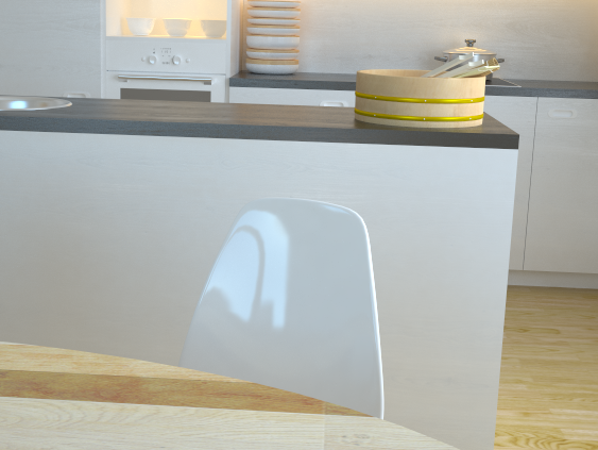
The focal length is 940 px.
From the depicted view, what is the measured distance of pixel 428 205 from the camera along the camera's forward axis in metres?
2.58

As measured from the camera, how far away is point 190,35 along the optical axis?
482 cm

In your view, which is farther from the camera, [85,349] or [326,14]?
[326,14]

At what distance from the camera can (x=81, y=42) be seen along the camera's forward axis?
14.1ft

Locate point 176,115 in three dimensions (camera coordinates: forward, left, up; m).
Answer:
(2.71, 0.36, 0.32)

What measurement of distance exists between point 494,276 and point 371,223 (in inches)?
14.5

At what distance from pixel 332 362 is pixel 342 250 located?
0.21 m

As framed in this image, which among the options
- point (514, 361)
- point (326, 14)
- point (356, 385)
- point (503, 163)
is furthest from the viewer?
point (326, 14)

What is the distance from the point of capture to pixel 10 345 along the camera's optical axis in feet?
4.82

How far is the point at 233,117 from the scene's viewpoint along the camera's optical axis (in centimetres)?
271

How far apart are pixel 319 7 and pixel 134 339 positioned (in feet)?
8.58

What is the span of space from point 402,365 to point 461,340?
0.18 meters

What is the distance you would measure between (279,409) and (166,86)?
3.25 metres

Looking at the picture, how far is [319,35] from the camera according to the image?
4832 mm

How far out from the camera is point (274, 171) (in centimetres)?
257

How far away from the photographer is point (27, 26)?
4.29 m

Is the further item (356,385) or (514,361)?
(514,361)

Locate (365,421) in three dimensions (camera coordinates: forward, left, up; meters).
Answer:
(1.25, -0.09, -0.26)

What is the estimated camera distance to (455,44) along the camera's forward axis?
15.8ft

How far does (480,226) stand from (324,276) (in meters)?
0.91

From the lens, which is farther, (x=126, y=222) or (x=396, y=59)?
(x=396, y=59)

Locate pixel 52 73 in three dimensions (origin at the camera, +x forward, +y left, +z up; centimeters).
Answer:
(433, 115, 70)

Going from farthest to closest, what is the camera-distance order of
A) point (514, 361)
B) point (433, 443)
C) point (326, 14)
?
point (326, 14), point (514, 361), point (433, 443)
